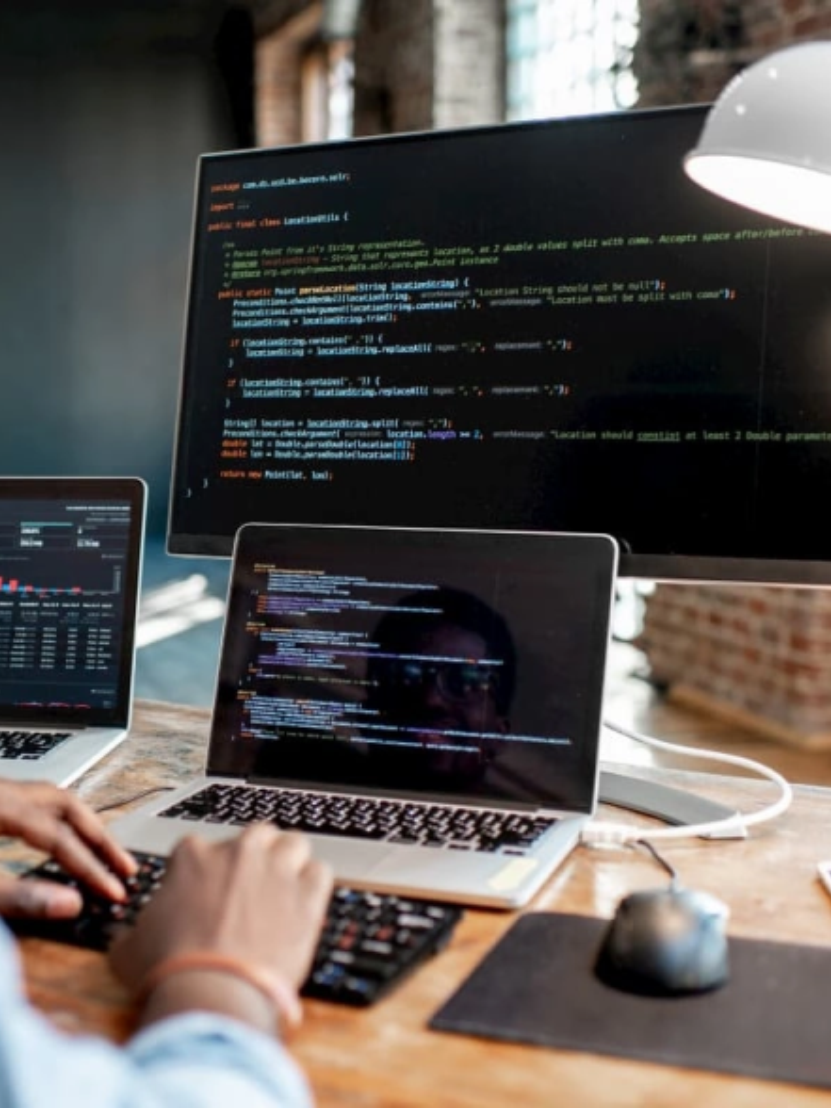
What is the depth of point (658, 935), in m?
0.851
